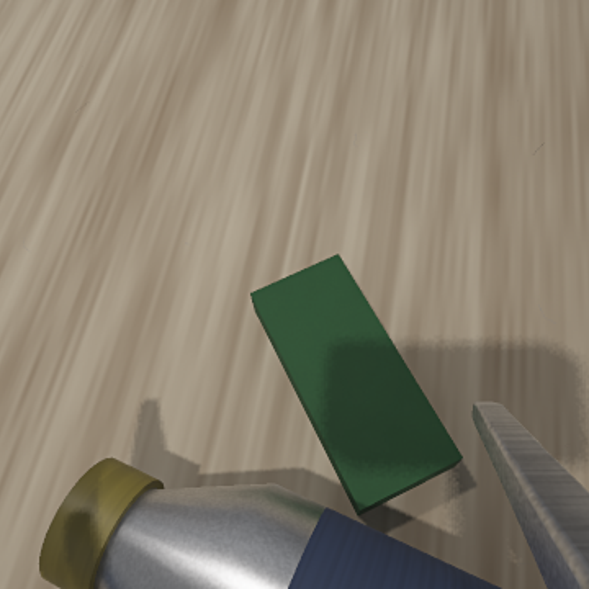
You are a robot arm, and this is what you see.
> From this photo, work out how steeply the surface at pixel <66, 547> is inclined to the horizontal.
23°
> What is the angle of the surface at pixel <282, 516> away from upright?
43°
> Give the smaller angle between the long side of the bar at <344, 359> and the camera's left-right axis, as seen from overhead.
64°
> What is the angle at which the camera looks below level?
63°
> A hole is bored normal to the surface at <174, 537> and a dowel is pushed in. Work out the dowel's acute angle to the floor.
59°
